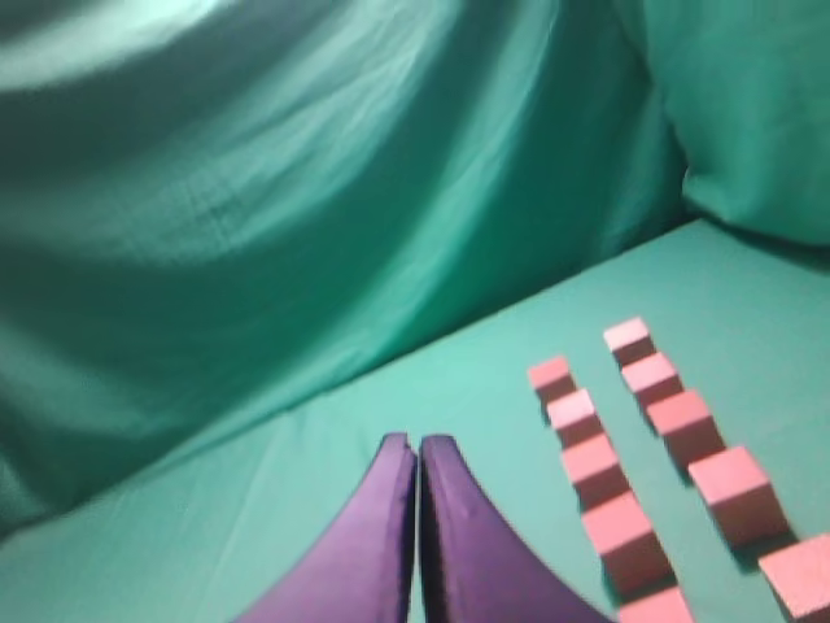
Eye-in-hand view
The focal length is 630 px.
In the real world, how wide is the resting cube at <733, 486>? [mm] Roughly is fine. 30
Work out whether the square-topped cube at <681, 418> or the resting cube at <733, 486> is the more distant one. square-topped cube
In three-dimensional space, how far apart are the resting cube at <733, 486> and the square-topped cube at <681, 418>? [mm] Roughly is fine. 66
